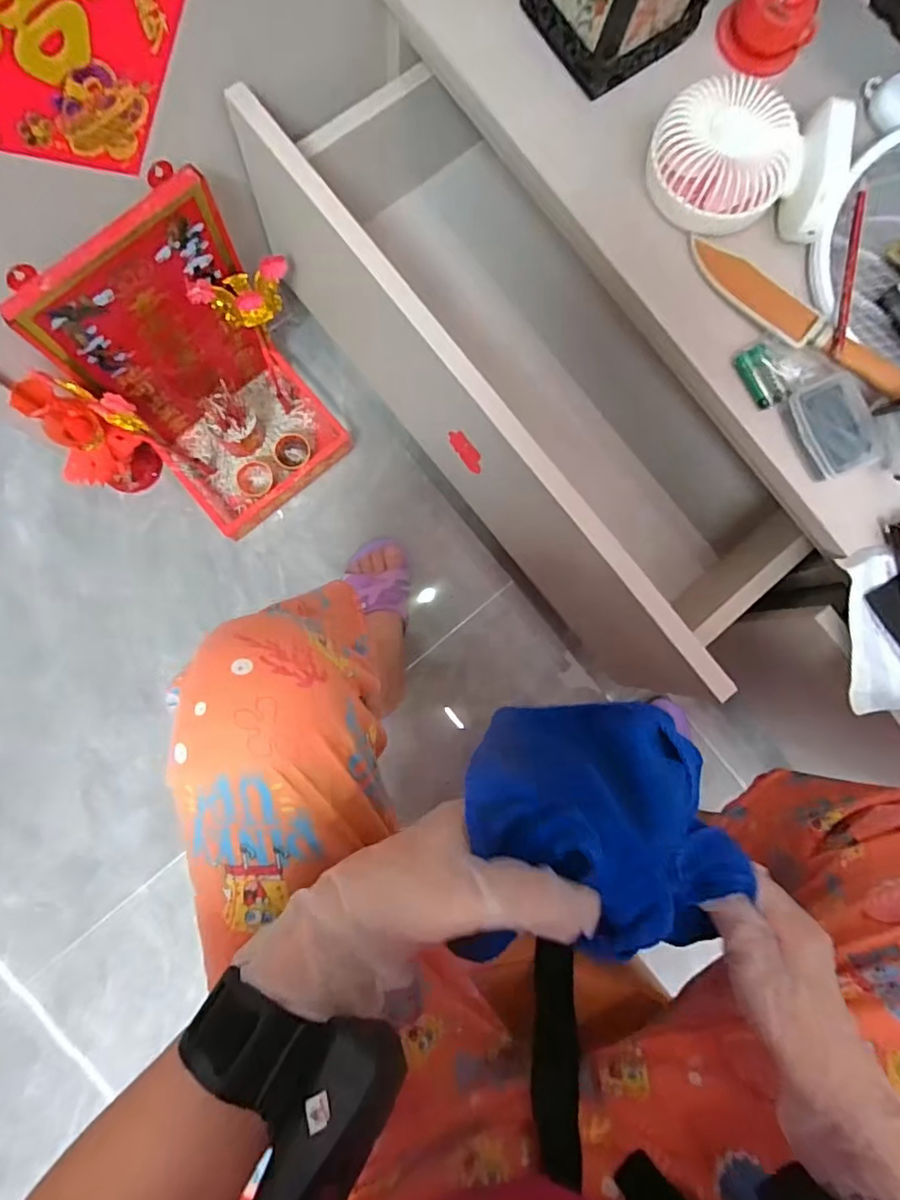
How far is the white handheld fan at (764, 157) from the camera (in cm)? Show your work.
Opposite edges: (645, 159), (851, 157)
Actual size ~ 16.2 cm
Size in the image = sqrt((851 - 645)**2 + (159 - 157)**2) = 206 px
Focal length ~ 570 px
Depth = focal length * actual size / size in the image = 570 * 16.2 / 206 = 44.8 cm
